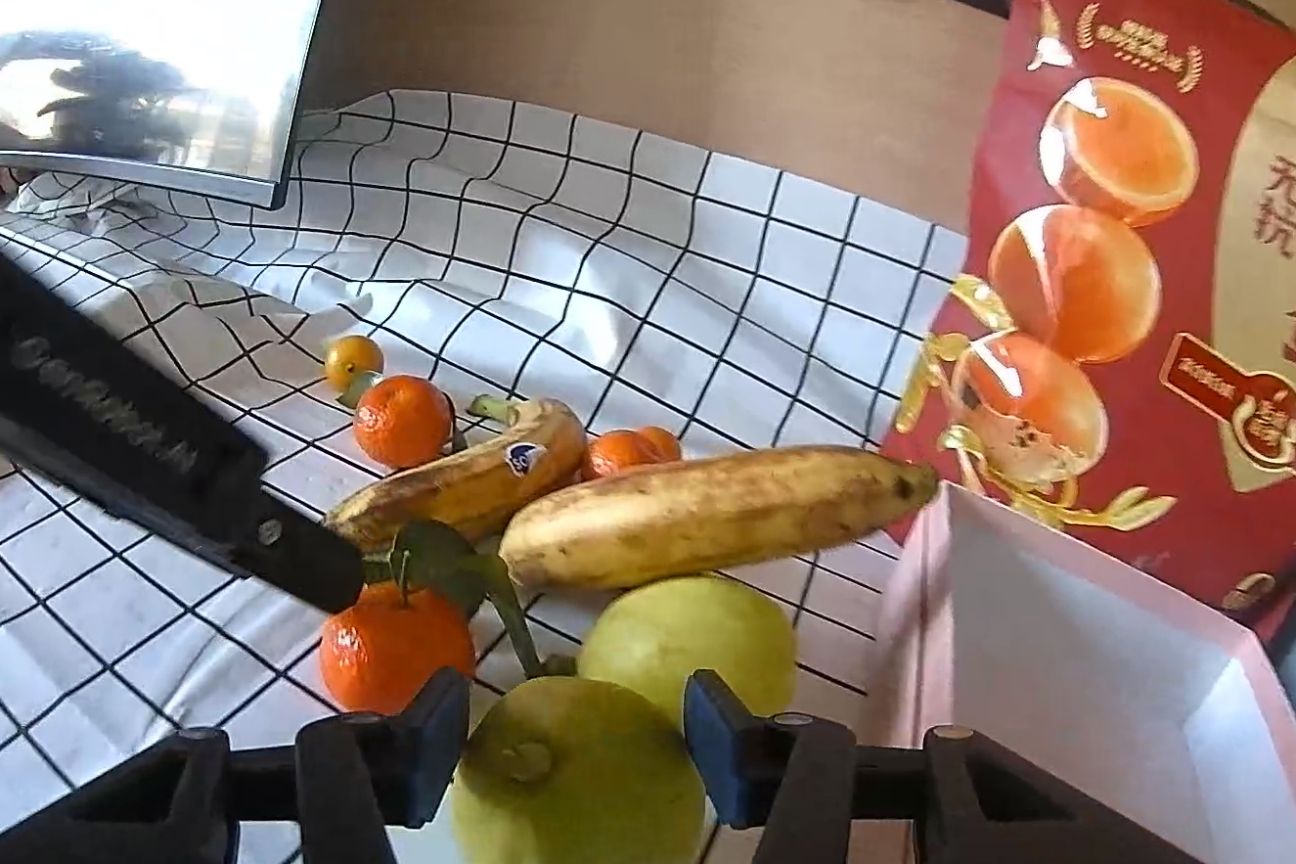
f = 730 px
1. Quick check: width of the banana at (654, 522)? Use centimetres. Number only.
3.0
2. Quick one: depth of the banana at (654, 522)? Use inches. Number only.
7.8
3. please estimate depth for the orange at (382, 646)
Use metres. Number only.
0.196
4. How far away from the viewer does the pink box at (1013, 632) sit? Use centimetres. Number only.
28.4
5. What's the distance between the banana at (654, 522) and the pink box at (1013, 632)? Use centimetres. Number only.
20.4
